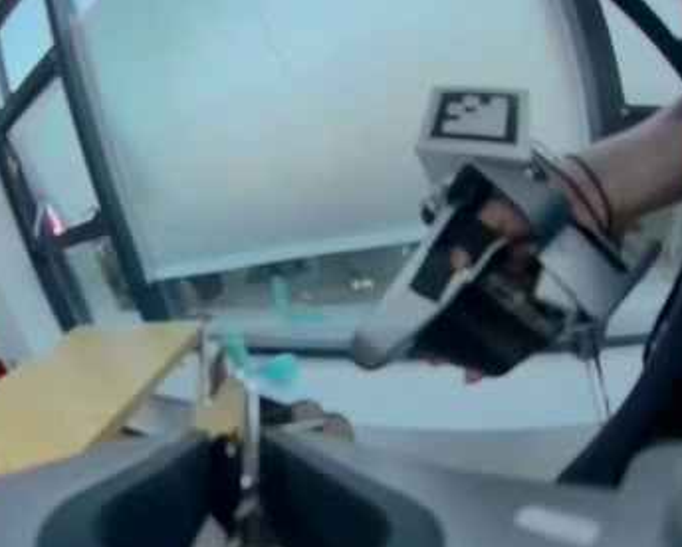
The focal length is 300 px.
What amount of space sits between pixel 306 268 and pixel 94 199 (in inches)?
45.79

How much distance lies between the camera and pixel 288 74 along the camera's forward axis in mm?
840

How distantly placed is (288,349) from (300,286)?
0.252 m

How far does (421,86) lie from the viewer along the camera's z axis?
0.823 meters

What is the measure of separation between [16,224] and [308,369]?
1957mm

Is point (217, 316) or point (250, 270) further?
point (217, 316)

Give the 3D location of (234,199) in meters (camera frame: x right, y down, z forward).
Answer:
(-0.369, -0.276, 1.017)

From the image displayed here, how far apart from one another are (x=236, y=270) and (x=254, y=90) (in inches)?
27.22

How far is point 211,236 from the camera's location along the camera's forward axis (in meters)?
1.085

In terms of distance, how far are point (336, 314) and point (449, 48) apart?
0.954 metres

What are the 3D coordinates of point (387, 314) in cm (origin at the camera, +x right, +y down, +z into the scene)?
(2.6, 2.2, 17.3)

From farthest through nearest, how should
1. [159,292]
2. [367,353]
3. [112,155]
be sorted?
[159,292] → [112,155] → [367,353]

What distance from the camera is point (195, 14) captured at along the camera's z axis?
77.0 cm

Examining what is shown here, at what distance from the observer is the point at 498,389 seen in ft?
2.852

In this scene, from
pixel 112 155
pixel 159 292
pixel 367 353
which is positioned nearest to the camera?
pixel 367 353

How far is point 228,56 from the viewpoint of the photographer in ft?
2.714

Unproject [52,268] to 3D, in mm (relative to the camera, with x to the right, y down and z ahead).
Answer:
(-1831, -50, 1334)

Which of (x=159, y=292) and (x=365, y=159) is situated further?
(x=159, y=292)

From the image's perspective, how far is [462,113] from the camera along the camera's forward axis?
183 millimetres

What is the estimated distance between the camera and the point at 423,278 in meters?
0.171

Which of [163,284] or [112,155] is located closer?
[112,155]

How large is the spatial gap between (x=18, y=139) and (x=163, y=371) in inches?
76.28

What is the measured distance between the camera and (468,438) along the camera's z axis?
0.736 metres
